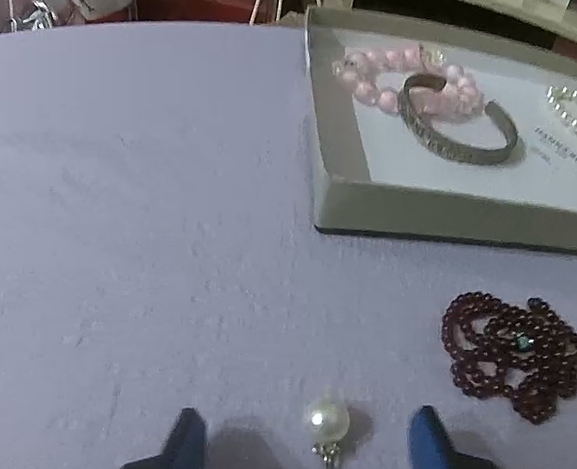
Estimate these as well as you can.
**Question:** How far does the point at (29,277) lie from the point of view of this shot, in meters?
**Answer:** About 0.159 m.

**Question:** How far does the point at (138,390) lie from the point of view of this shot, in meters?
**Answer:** About 0.133 m.

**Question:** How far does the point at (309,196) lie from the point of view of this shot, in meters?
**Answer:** About 0.199 m.

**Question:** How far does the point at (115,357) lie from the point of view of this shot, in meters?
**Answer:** About 0.140 m.

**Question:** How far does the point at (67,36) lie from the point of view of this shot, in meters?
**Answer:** About 0.316 m.

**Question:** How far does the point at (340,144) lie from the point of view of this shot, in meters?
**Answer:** About 0.222 m.

